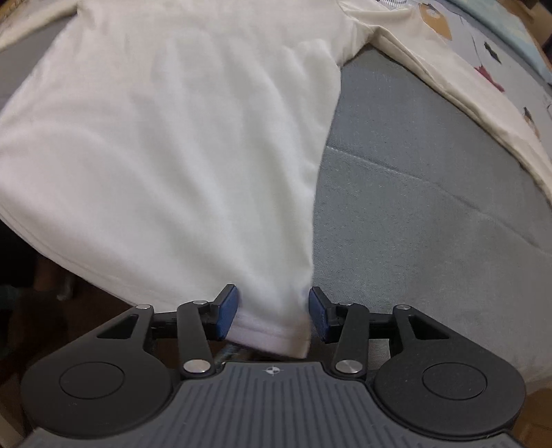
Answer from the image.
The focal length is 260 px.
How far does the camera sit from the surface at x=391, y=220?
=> 19.9 centimeters
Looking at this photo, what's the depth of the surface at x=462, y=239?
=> 20.2 centimeters
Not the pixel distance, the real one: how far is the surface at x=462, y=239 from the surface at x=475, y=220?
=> 3.4 centimeters
